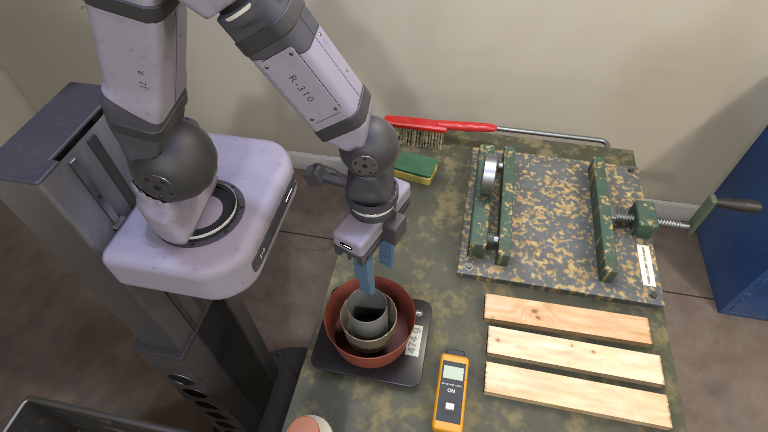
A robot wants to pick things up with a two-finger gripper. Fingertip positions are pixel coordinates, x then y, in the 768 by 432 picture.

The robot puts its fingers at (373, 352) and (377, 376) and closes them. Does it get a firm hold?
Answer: Yes

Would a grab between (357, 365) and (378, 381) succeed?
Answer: No

